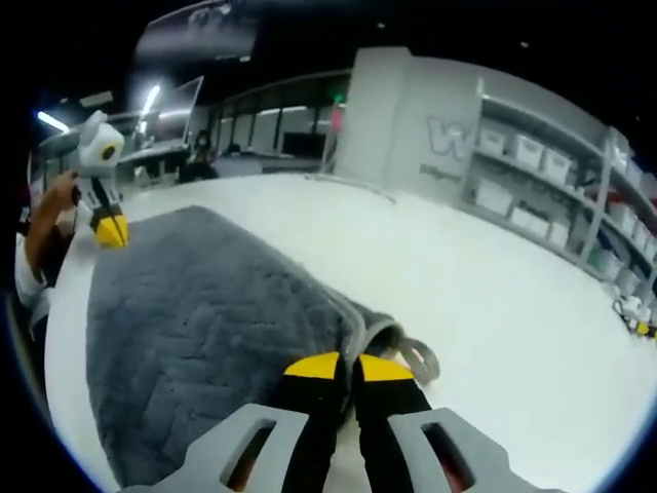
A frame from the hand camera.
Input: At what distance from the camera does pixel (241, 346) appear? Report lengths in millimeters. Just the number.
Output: 107
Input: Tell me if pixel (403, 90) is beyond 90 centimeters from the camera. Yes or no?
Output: yes
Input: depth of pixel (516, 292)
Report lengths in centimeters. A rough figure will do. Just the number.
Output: 26
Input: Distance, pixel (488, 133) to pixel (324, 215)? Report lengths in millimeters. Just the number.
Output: 2094
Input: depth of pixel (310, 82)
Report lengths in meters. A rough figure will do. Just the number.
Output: 3.08
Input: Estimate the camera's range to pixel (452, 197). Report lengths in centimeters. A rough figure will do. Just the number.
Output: 231
